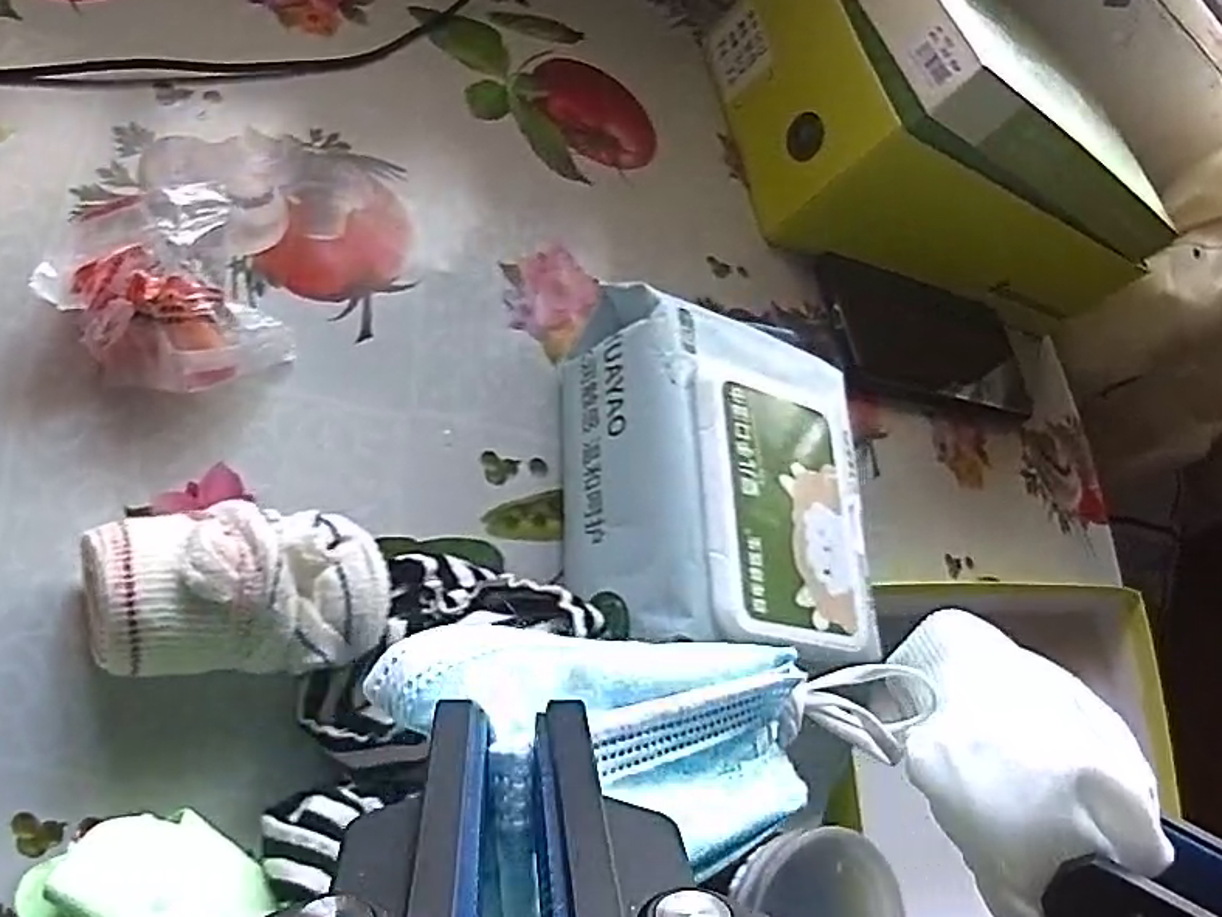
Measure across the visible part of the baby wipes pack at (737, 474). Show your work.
Actual size ≈ 9.9 cm
Edges: (568, 476), (857, 473)
Size in the image = √((857 − 568)² + (476 − 473)²) = 289 px
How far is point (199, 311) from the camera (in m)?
0.260
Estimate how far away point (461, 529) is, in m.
0.308
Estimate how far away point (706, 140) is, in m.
0.458
